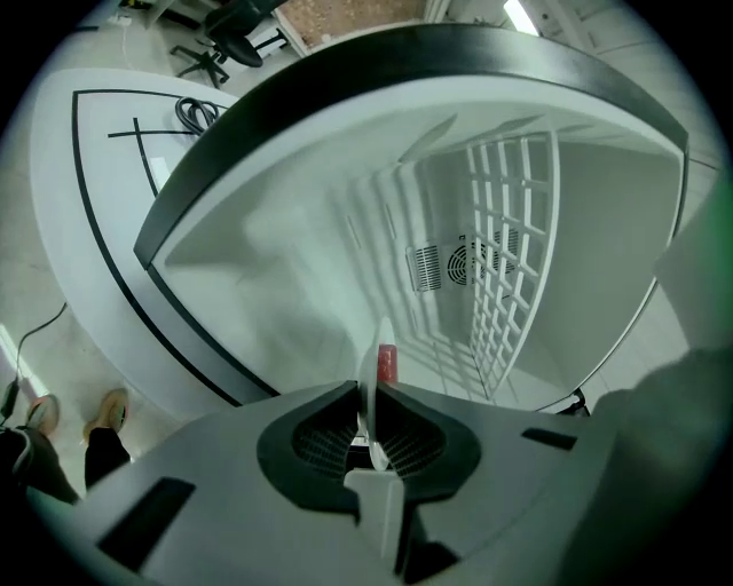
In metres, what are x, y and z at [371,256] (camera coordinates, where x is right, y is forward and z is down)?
(0.010, 0.282, -0.059)

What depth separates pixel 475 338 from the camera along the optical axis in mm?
287

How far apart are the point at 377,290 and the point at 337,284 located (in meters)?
0.075

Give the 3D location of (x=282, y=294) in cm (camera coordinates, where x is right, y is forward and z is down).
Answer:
(-9.7, 19.1, 0.2)

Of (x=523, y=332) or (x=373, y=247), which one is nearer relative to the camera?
(x=523, y=332)

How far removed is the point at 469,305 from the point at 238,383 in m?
0.393

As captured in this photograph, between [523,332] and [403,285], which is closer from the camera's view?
[523,332]

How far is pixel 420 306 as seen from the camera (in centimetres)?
33.7

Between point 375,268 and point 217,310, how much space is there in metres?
0.233

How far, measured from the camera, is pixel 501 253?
148 millimetres

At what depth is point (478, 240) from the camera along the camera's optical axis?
198 millimetres

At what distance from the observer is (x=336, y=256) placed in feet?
0.934

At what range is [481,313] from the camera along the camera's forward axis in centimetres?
23.7

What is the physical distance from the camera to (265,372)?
0.469ft

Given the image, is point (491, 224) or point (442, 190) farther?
point (442, 190)

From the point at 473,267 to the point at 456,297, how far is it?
7.5cm

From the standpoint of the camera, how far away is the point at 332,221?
248 millimetres
